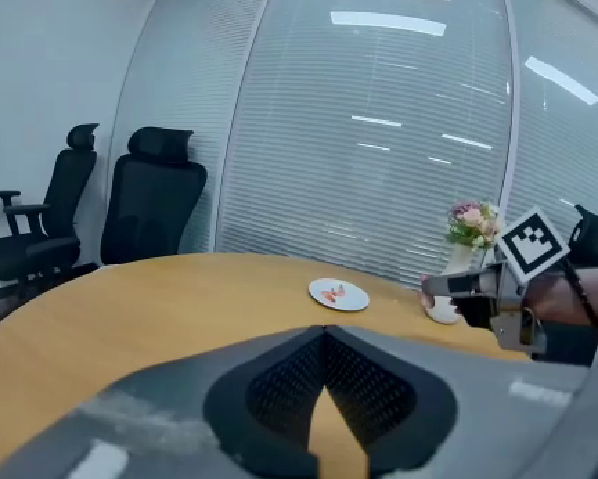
the depth at the point at (260, 72)?
69.7 centimeters
the depth at the point at (460, 260)?
41.4 centimeters
the depth at the point at (464, 130)?
52.6 centimeters
the depth at the point at (472, 255)?
39.8 centimeters
the depth at the point at (474, 155)?
53.4 centimeters
the depth at the point at (479, 278)?
20.4 centimeters
